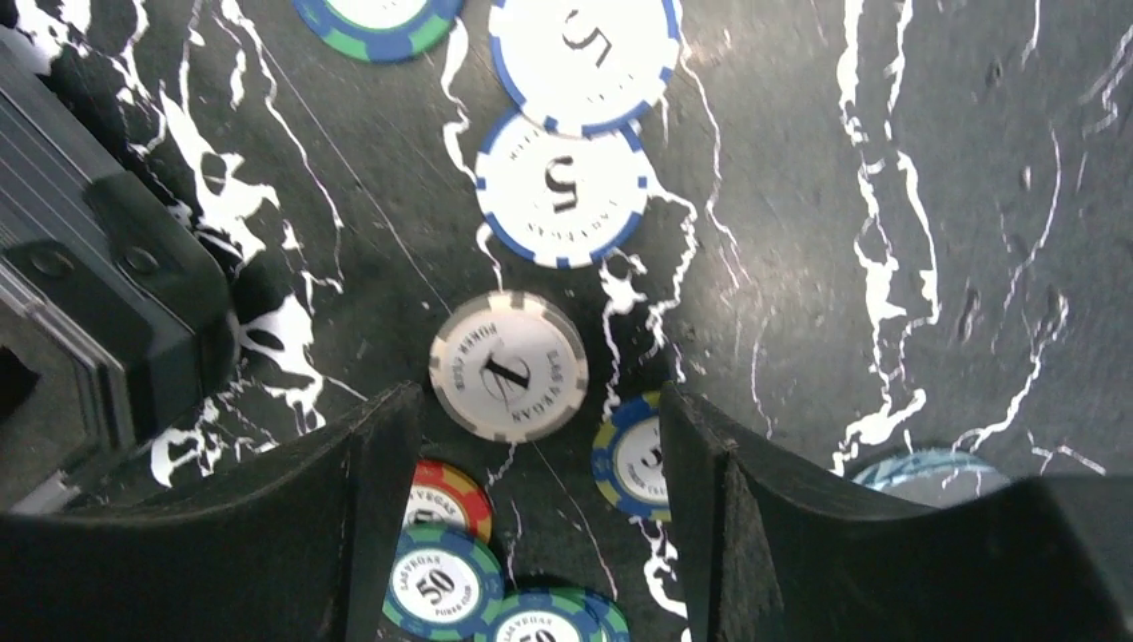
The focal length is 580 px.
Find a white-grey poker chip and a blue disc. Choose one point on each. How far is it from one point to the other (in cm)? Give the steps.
White-grey poker chip: pixel (509, 373), depth ≈ 14.7 cm
Blue disc: pixel (380, 30), depth ≈ 12.4 cm
Gap in the image plane ≈ 8.0 cm
Depth gap = 14.7 - 12.4 = 2.3 cm
Straight-line distance = sqrt(gap in the image plane^2 + depth gap^2) = sqrt(8.0^2 + 2.3^2) = 8.3 cm
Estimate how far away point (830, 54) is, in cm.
12.7
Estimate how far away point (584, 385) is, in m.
0.147
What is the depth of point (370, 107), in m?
0.132
